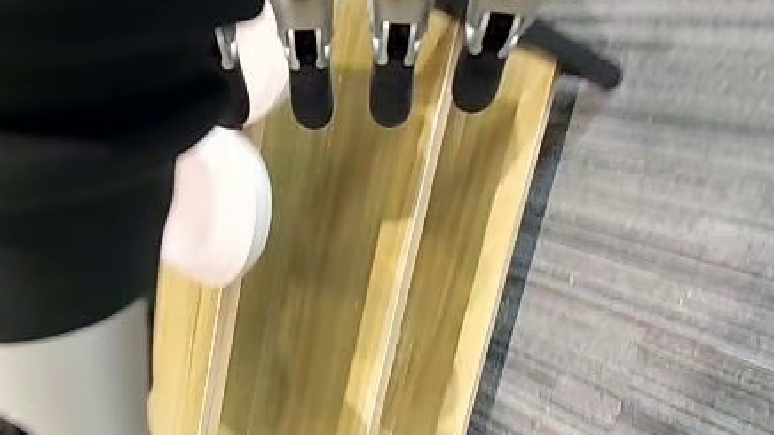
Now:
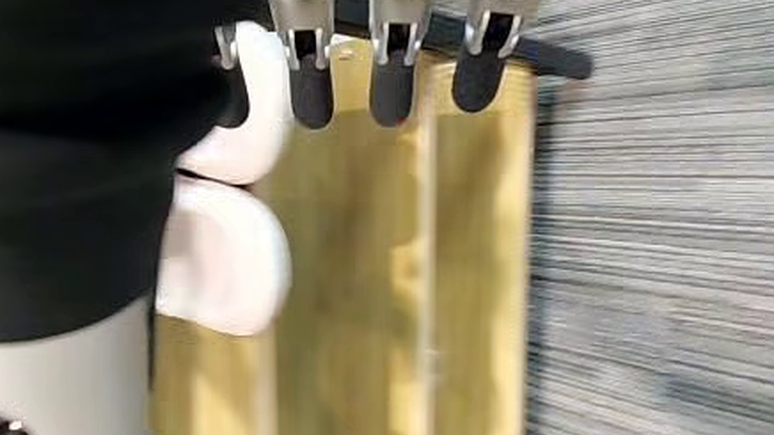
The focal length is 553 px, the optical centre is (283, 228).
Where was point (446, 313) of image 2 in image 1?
[420, 298]
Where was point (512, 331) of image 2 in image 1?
[479, 326]
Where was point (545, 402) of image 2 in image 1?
[498, 400]
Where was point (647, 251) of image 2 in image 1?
[630, 275]
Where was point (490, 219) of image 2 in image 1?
[484, 214]
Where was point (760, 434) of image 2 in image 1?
out of view
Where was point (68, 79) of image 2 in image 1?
on the gripper
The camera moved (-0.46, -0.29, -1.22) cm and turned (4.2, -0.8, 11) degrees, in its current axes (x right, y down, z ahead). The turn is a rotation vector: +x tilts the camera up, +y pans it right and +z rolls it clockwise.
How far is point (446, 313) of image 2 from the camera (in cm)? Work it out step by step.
Match in image 1: (420, 298)
Lens distortion: small
Without the rotation = (420, 298) rotated by (-4.2, 0.8, -11) degrees = (445, 311)
Disparity in y = 311 - 313 = -2 px, too small to triangulate
Estimated depth ≈ 63.5 cm
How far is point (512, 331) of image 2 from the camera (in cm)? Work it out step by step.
Match in image 1: (479, 326)
Lens distortion: small
Without the rotation = (479, 326) rotated by (-4.2, 0.8, -11) degrees = (510, 328)
Disparity in y = 328 - 331 = -3 px, too small to triangulate
Estimated depth ≈ 60.1 cm
